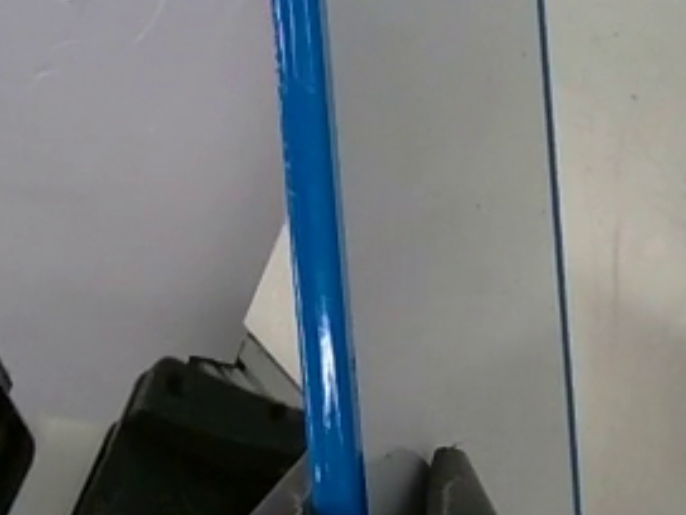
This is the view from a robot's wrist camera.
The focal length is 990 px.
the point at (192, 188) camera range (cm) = 84.8
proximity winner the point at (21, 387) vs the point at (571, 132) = point at (571, 132)
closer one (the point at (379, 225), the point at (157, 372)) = point at (379, 225)
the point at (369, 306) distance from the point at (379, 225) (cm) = 1.3
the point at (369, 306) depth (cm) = 12.6
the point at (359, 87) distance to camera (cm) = 13.2
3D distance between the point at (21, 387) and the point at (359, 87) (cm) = 76.7
